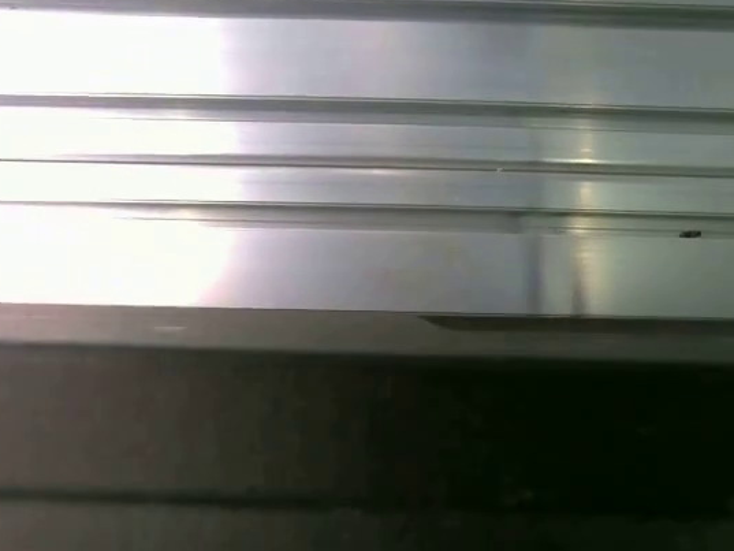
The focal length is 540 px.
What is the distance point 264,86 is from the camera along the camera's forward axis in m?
0.210

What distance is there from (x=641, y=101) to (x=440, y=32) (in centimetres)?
8.2

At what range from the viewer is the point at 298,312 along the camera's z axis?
0.694ft

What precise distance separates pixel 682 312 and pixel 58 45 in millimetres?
264

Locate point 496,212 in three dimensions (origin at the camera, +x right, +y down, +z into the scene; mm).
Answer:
(51, -25, 212)

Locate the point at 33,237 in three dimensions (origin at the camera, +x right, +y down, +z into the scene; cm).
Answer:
(-13.0, -1.5, 21.7)

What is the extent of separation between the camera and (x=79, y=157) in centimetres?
21.5

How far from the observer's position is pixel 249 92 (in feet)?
0.692

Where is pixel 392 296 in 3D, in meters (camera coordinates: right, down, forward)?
(0.010, 0.008, 0.213)

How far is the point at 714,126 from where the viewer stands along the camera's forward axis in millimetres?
206

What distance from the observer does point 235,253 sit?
21.5 centimetres

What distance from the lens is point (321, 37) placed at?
21.0 centimetres

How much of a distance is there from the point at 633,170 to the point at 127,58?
200mm

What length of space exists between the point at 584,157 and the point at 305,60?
114 mm

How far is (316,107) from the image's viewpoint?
211mm

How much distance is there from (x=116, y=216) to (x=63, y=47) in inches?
2.62

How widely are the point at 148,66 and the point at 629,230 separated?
197mm

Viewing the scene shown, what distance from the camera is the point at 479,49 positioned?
20.8 centimetres
